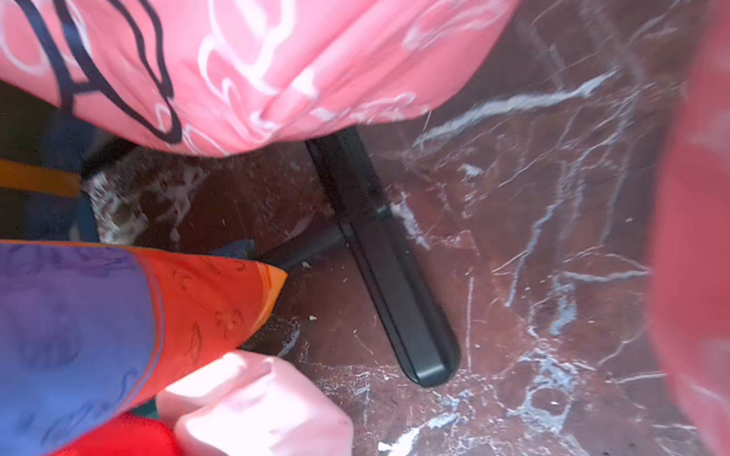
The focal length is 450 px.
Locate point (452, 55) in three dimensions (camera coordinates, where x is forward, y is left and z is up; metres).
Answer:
(0.203, -0.033, 0.066)

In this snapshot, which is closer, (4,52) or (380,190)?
(4,52)

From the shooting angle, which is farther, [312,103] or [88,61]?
[88,61]

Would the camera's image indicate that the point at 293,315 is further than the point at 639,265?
Yes

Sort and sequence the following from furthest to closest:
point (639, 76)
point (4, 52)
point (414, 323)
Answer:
1. point (639, 76)
2. point (414, 323)
3. point (4, 52)

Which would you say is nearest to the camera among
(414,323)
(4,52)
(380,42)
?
(380,42)

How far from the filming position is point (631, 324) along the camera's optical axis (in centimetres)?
30.9

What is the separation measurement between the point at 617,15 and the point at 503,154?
0.108 meters

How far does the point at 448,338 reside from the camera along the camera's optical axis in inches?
11.88

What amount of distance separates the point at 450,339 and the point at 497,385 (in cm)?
4.6

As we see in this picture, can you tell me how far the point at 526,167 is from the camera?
338mm

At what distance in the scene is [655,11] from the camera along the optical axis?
341mm

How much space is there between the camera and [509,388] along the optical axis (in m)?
0.314

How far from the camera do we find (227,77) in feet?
0.372

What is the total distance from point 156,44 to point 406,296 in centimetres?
21.3

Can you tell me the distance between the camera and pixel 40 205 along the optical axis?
0.310m

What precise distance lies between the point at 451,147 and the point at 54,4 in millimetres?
268

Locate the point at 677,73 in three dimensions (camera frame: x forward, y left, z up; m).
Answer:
(0.332, -0.190, 0.088)

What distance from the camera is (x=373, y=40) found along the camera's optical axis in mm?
115

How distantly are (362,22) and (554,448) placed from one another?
0.288 m

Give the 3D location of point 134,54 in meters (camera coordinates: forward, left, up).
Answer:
(0.139, 0.075, 0.052)

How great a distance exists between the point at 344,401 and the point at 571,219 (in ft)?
0.636

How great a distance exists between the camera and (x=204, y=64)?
11.4cm
